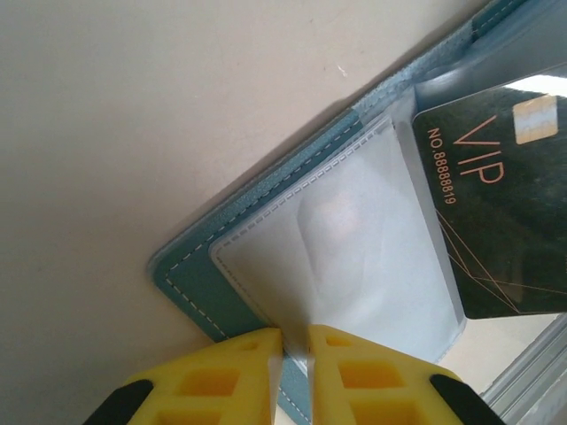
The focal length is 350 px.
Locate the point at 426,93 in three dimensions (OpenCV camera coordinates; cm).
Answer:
(3.7, -3.1, 9.0)

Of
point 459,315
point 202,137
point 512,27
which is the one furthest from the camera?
point 459,315

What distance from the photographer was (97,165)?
0.199ft

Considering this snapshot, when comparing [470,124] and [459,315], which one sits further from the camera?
[459,315]

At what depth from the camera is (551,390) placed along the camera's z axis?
0.868ft

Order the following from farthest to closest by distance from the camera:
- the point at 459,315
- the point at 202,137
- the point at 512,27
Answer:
the point at 459,315 > the point at 512,27 > the point at 202,137

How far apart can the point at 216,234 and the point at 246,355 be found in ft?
0.086

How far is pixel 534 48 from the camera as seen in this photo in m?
0.093

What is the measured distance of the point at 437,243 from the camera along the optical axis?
11.0 centimetres

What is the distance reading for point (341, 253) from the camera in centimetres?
9.3

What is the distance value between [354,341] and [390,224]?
0.035 meters

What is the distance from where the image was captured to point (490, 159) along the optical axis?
90mm

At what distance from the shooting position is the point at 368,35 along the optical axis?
0.080 metres

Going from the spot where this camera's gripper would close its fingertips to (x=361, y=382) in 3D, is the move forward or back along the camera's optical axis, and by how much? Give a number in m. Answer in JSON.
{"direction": "back", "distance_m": 0.023}

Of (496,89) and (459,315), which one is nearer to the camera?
(496,89)

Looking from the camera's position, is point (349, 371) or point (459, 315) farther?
point (459, 315)

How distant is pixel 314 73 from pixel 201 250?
0.046 metres

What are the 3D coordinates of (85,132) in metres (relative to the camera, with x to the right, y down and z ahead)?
(-0.033, -0.013, 0.058)

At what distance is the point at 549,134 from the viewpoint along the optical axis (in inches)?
3.26

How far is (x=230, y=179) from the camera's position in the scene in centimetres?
7.5

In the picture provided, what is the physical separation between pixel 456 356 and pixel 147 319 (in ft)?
0.488

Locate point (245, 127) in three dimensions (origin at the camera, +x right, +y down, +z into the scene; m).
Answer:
(-0.008, -0.017, 0.072)

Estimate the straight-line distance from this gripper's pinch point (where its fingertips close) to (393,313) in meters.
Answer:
0.040

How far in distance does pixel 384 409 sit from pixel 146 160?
0.060 m

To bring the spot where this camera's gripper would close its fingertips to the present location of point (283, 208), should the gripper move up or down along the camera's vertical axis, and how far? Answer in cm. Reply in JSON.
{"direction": "up", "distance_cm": 3.6}

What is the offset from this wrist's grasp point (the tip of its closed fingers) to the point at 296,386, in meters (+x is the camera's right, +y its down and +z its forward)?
(0.002, 0.019, 0.013)

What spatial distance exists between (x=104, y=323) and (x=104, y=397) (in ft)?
0.063
